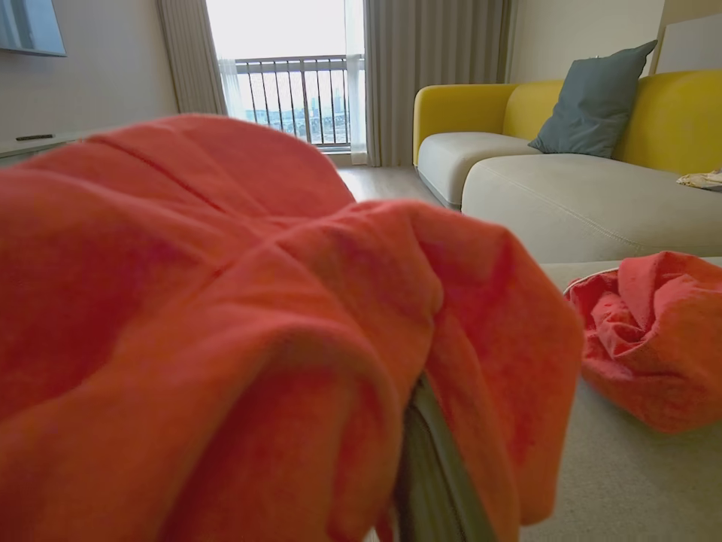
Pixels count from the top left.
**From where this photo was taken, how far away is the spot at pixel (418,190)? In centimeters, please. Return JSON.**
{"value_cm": 245.8}

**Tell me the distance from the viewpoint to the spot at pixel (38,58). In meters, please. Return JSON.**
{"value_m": 1.776}

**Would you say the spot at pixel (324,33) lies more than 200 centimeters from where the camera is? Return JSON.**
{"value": true}

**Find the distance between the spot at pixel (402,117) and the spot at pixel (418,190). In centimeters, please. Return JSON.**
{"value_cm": 124.4}

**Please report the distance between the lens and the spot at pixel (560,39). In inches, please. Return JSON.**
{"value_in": 93.4}

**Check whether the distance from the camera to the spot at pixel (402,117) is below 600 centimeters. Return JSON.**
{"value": true}

